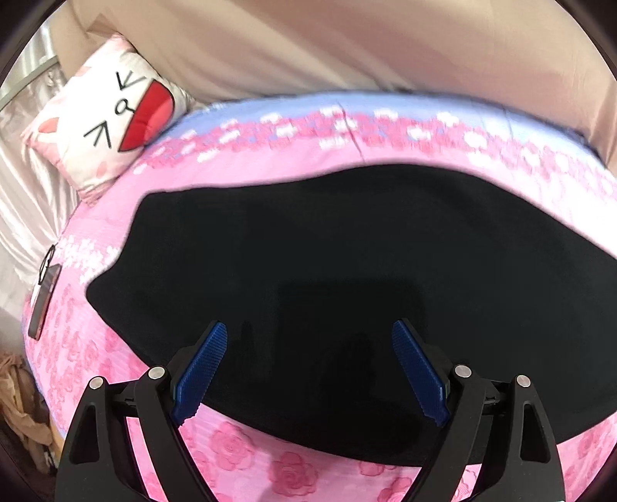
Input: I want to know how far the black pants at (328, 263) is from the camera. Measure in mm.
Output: Roughly 168 millimetres.
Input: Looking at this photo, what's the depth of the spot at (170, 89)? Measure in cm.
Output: 39.5 centimetres, roughly.
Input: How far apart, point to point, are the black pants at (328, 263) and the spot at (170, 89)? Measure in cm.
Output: Around 59.0 centimetres, point to point.
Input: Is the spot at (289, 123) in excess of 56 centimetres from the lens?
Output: no
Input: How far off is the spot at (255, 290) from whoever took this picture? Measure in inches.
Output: Approximately 6.6 inches.
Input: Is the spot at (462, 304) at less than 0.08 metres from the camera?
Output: no
